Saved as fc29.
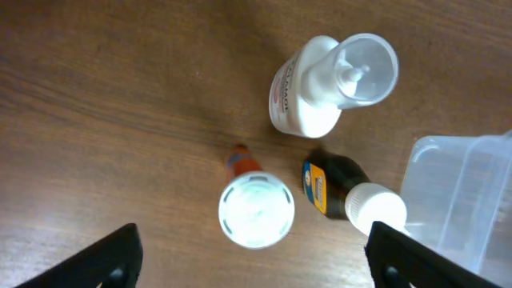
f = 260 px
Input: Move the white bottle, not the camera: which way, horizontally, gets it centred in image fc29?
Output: left
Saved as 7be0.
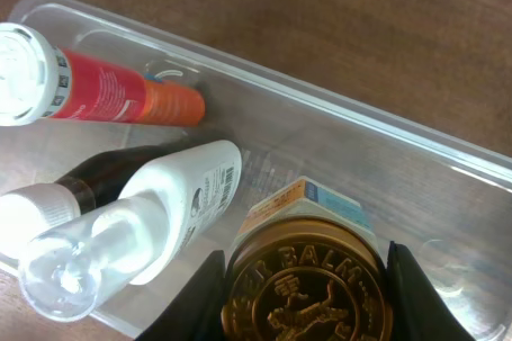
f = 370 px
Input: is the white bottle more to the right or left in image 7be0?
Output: left
